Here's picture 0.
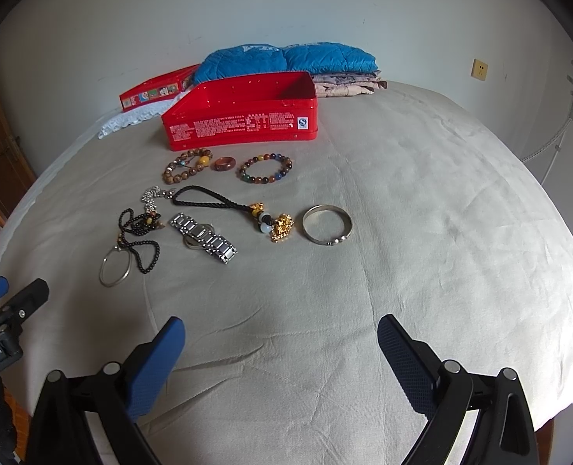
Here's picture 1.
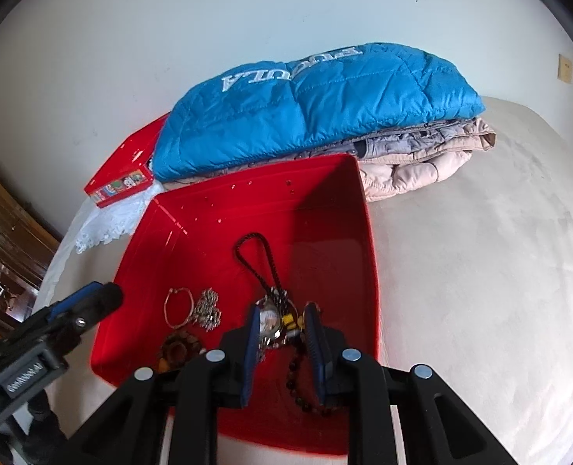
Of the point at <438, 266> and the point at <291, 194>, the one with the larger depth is the point at <291, 194>.
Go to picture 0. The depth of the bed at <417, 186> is 27 cm.
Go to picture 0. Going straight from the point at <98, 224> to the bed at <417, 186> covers 43 cm.
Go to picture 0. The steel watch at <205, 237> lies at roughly 22 cm from the camera.
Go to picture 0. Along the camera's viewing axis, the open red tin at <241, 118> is 32 cm out.
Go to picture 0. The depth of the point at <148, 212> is 26 cm.
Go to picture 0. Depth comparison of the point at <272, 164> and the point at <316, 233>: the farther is the point at <272, 164>.
